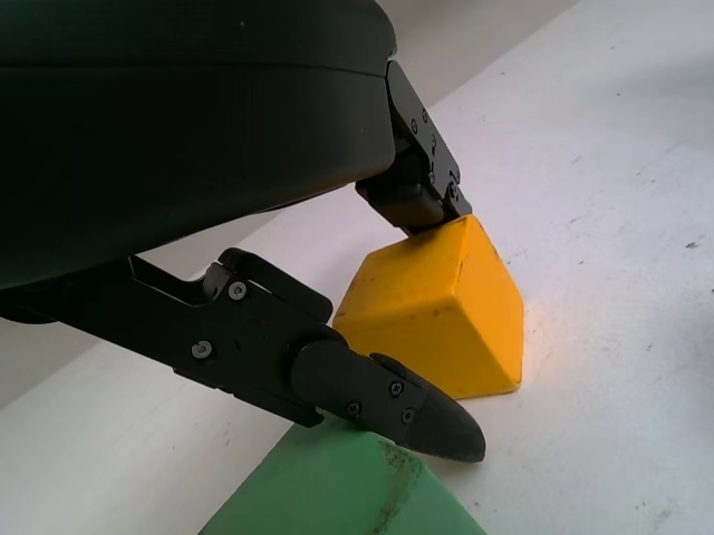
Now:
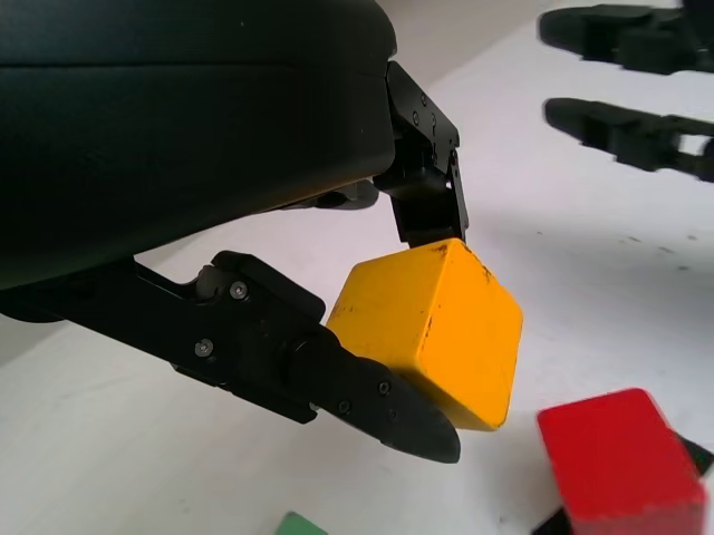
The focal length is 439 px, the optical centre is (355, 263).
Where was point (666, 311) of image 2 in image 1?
out of view
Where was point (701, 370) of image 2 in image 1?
out of view
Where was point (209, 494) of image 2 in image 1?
[239, 432]
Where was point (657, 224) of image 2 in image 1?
out of view
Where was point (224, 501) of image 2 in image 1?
[255, 440]
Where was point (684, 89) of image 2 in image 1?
out of view
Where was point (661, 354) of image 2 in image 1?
out of view
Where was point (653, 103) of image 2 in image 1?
out of view
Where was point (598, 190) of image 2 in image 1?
out of view
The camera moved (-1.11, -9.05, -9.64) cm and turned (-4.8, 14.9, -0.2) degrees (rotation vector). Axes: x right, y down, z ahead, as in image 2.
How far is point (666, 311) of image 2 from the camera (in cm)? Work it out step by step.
Match in image 1: out of view, so can't triangulate
Estimated depth ≈ 25.8 cm
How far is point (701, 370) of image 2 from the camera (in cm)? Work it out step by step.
Match in image 1: out of view, so can't triangulate
Estimated depth ≈ 22.9 cm
